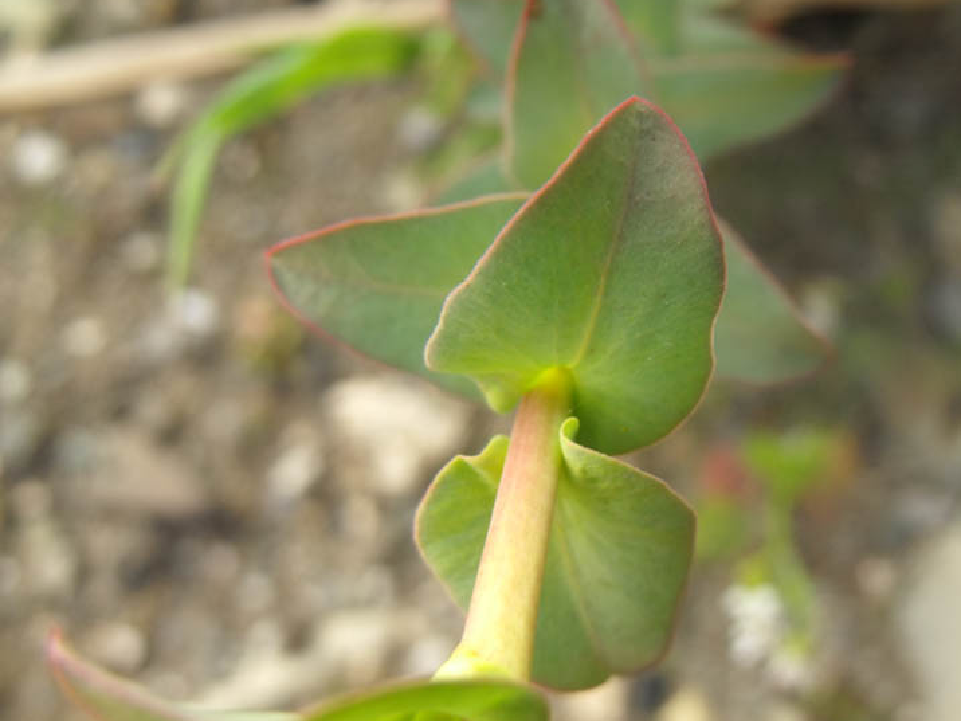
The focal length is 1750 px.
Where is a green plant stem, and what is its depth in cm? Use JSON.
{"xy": [520, 533], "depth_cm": 7.7}
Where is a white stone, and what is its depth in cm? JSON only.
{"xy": [396, 427], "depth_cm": 15.2}
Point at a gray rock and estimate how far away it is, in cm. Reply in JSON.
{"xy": [132, 474], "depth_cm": 15.1}
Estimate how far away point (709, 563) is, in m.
0.148
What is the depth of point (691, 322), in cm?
8.0
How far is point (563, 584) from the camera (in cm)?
8.7
